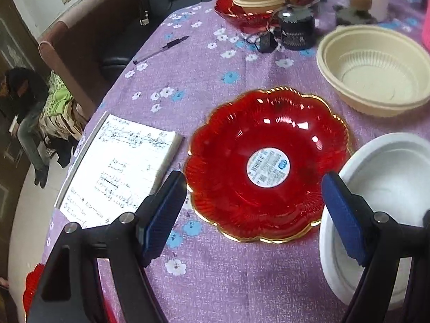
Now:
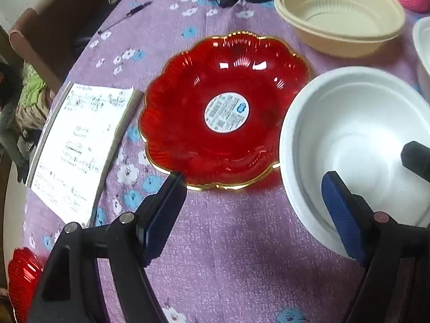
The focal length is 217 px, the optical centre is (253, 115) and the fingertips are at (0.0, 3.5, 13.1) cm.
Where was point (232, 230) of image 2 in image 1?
[268, 274]
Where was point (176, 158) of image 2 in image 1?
[220, 209]
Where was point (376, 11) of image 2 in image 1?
[408, 65]
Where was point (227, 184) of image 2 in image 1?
[269, 238]
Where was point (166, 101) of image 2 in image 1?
[210, 152]
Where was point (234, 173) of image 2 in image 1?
[275, 228]
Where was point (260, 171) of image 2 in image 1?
[300, 228]
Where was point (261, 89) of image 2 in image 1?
[301, 147]
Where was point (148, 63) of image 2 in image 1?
[187, 105]
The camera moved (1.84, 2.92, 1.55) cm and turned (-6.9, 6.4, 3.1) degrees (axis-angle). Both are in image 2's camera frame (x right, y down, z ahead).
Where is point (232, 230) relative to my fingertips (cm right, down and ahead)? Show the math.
Same point in image 1: (268, 274)
Lens distortion: too large to triangulate
Depth by eye ≈ 14.9 cm
Right of the camera ≈ -1.6 cm
Down from the camera ≈ 8.8 cm
Offset = (right, down, depth) - fingertips = (-1.6, 8.8, 14.9) - (0.0, 3.5, 13.1) = (-1.6, 5.3, 1.8) cm
Between the fingers? no
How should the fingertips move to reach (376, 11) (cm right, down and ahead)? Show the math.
Same point in image 1: (408, 65)
Lens distortion: too large to triangulate
Depth by eye ≈ 21.7 cm
Right of the camera ≈ 15.3 cm
Down from the camera ≈ -13.0 cm
Offset = (right, down, depth) - fingertips = (15.3, -13.0, 21.7) - (0.0, 3.5, 13.1) = (15.3, -16.5, 8.6) cm
Between the fingers? no
